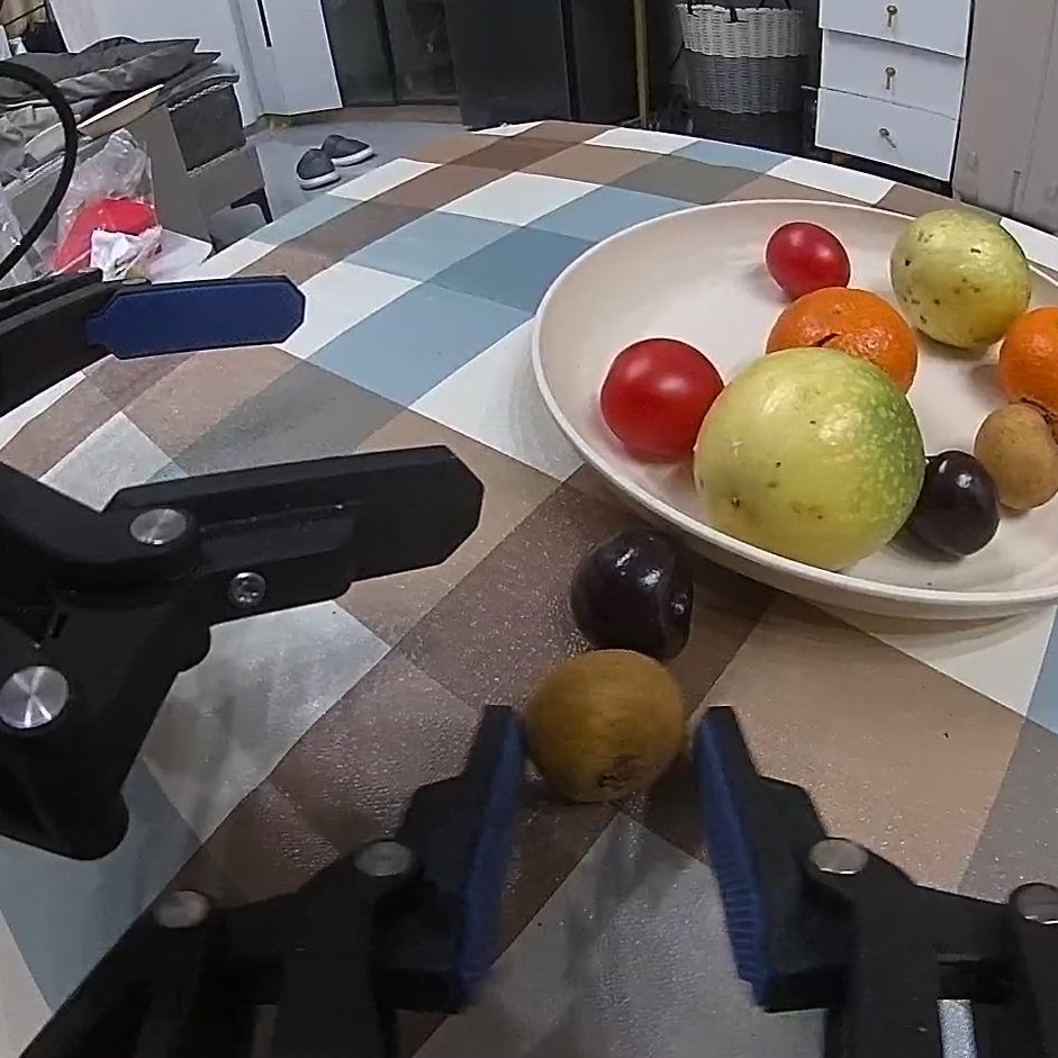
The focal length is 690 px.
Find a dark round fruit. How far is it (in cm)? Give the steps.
Position in the image: (633, 581)
Edge pixels: (573, 578), (693, 602)
Size in pixels = sqrt((693 - 573)^2 + (602 - 578)^2) = 122 px
Actual size ≈ 2.4 cm
Depth = focal length * actual size / size in pixels = 690 * 2.4 / 122 = 13.6 cm
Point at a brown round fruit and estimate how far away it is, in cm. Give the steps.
Position in the image: (608, 719)
Edge pixels: (582, 654), (628, 794)
Size in pixels = sqrt((628 - 582)^2 + (794 - 654)^2) = 147 px
Actual size ≈ 2.6 cm
Depth = focal length * actual size / size in pixels = 690 * 2.6 / 147 = 12.2 cm
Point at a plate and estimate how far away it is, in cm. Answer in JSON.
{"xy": [684, 278], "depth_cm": 23.8}
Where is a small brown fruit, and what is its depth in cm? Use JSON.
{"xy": [1014, 440], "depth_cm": 14.9}
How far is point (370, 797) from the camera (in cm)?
13.0
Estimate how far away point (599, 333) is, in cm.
21.4
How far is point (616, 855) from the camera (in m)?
0.121
